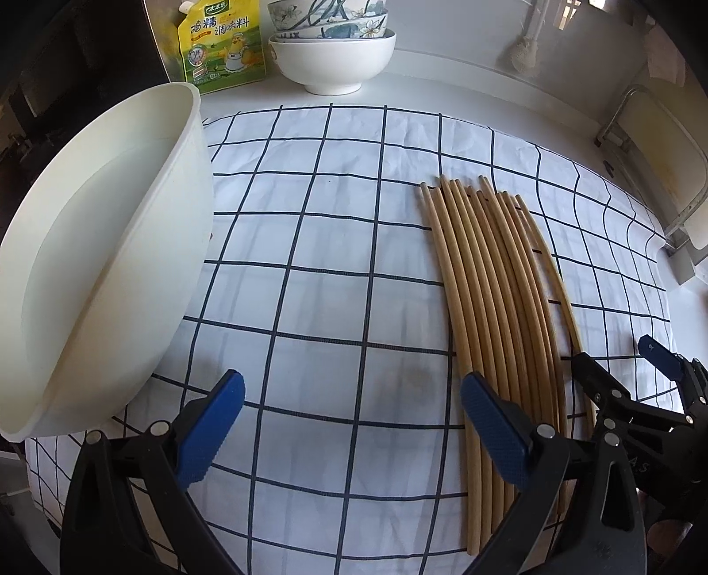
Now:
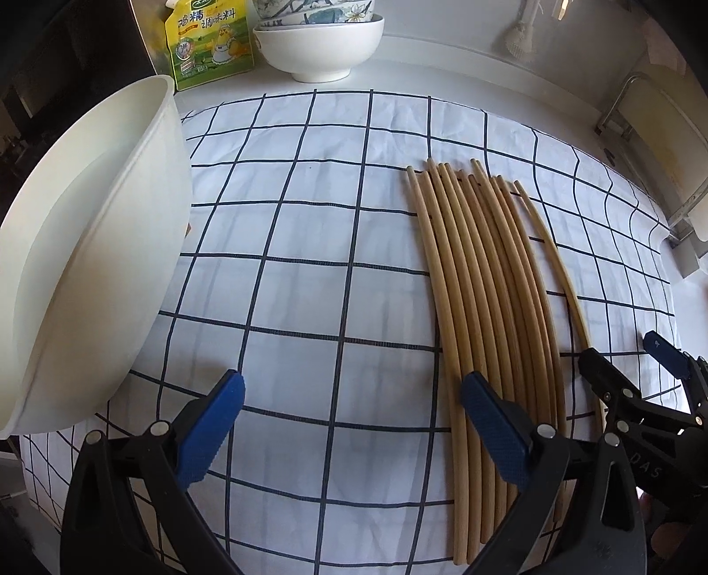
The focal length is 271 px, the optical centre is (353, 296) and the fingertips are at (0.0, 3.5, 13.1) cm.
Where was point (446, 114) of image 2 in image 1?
[456, 131]
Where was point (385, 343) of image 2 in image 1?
[404, 347]
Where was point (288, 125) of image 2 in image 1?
[306, 138]
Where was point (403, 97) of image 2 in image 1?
[415, 113]
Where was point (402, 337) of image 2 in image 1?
[419, 342]
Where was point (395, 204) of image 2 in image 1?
[410, 218]
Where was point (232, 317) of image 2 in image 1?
[259, 323]
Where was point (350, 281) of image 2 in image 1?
[371, 290]
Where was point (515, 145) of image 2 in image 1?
[520, 162]
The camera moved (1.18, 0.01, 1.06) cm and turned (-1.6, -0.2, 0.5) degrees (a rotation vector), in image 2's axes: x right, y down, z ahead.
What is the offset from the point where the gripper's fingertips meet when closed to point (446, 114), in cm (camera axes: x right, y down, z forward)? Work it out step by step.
Same point in image 1: (456, 131)
Lens distortion: too large to triangulate
Depth by eye ~ 17.1 cm
Right of the camera ~ 7.4 cm
Down from the camera ~ -14.5 cm
Offset = (right, down, depth) - fingertips = (7.4, -14.5, 17.1) - (0.0, 3.5, 13.1) = (7.4, -18.0, 4.0) cm
Would the fingertips close on that exact spot? no
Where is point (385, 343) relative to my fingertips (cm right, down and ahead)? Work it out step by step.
Same point in image 1: (404, 347)
Lens distortion: small
Without the rotation = (404, 347) rotated by (1.6, 0.2, -0.5) degrees = (405, 339)
Parallax in x = 405 - 385 = 20 px
Pixels from centre = 405 - 353 = 52 px
Depth = (focal length * move right - pixels from centre * move ahead) / parallax = (271 * 1.18 - 52 * 1.06) / 20 = (319.78 - 55.12) / 20 = 264.66 / 20 = 13.2 cm
Right of the camera = (x - centre x) * depth / focal length = (385 - 353) * 13.2 / 271 = 1.6 cm
Down from the camera = (y - centre y) * depth / focal length = (343 - 296) * 13.2 / 271 = 2.3 cm
Offset = (right, down, depth) - fingertips = (1.6, 2.3, 13.2) - (0.0, 3.5, 13.1) = (1.6, -1.2, 0.1) cm
Would the fingertips close on that exact spot? maybe
